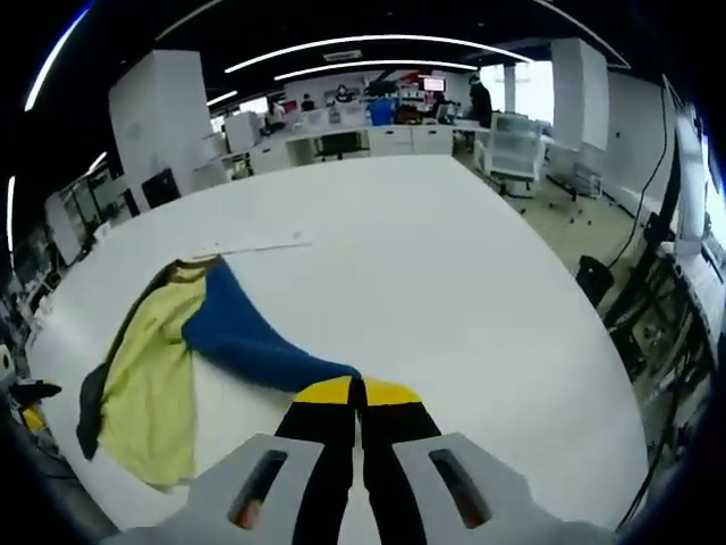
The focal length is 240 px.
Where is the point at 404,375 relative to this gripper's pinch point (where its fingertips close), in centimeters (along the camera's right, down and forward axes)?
(3.4, 4.6, 9.3)

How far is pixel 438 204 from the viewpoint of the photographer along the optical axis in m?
0.495

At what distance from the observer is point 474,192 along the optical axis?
53.8cm

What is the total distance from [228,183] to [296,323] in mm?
944

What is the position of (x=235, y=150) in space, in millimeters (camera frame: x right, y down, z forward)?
(-1261, -1255, 1996)

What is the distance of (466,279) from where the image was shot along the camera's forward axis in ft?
1.016

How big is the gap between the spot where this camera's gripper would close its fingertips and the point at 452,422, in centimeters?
11.7

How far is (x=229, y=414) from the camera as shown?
195 millimetres

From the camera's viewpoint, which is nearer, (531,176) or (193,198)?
(193,198)

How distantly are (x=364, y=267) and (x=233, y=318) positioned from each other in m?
0.202

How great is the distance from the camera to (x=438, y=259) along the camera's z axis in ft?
1.150

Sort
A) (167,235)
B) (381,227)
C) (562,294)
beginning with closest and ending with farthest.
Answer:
(562,294), (381,227), (167,235)

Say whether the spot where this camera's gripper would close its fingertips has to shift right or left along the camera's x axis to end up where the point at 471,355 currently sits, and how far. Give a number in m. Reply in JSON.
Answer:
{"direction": "right", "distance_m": 0.108}

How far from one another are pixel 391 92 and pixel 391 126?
4349 millimetres

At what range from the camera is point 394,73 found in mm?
5289

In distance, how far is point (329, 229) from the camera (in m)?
0.455

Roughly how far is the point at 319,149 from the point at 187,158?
176.1 cm

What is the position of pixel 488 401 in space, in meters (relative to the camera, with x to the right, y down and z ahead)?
(0.123, 0.122, 0.181)

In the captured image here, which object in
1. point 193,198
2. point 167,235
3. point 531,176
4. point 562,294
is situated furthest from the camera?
point 531,176

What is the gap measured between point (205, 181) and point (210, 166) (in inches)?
9.59

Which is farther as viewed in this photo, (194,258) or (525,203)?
(525,203)

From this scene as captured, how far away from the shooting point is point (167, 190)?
6.373ft

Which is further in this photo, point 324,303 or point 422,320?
point 324,303

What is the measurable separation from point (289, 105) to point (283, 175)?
6.616 m

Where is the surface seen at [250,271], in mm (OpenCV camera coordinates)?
(-186, -2, 383)

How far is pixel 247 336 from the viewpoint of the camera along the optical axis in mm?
255

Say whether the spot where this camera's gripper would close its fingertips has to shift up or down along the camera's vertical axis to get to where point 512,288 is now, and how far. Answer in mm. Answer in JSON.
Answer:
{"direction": "up", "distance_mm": 33}
